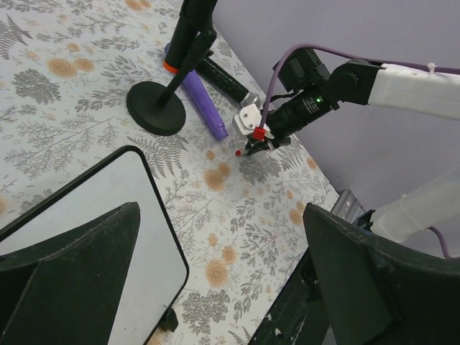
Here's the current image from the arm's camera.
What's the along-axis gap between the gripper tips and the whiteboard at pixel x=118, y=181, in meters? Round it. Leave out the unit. 0.08
